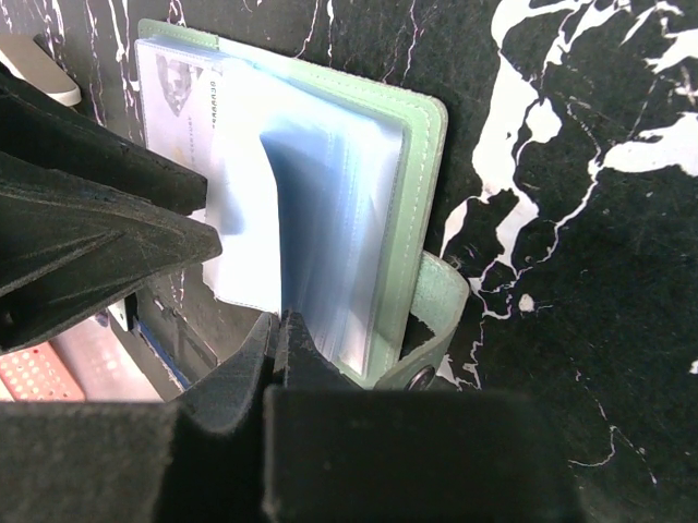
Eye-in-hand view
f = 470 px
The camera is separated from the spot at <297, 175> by 153 mm.
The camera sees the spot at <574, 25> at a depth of 95 mm.
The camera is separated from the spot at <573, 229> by 108 mm.
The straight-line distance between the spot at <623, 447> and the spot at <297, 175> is 114 mm.
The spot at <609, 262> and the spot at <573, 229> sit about 10 mm from each other.
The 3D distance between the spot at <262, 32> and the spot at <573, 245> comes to 116 mm.
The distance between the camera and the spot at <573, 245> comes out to 109 mm.
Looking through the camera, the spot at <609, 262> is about 105 mm away.
